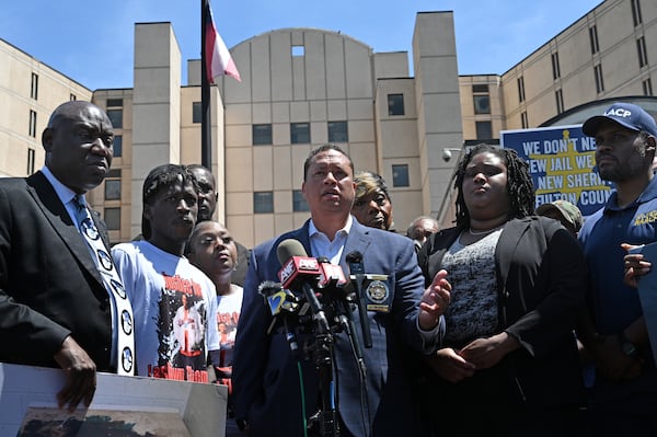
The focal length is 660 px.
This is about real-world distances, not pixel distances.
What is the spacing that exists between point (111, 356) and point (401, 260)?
5.26 feet

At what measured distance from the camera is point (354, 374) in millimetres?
3283

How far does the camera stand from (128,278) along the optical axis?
373 cm

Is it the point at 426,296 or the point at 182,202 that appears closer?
the point at 426,296

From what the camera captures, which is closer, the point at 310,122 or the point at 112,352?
the point at 112,352

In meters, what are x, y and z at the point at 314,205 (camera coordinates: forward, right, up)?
(3.75, -0.08, 0.07)

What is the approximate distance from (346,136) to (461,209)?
32.2m

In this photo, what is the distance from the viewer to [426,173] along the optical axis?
1293 inches

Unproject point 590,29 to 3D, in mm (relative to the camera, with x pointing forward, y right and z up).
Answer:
(34688, 13742, 9926)

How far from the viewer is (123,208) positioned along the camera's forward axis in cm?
3791

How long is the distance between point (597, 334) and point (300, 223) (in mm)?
30783

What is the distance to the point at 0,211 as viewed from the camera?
2812mm

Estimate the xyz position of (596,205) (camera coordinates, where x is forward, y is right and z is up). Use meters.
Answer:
(10.10, 4.09, 0.20)

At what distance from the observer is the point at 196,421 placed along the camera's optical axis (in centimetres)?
272

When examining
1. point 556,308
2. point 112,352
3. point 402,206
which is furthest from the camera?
point 402,206

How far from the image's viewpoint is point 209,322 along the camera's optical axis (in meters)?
4.14

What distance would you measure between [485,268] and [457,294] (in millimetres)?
221

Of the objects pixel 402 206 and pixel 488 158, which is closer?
pixel 488 158

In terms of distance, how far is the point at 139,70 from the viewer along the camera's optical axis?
32.8 metres

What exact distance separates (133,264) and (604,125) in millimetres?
3019

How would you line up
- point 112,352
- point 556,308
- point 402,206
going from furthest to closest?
point 402,206, point 556,308, point 112,352

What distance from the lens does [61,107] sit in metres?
3.31

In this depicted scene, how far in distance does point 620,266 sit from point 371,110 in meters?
33.1
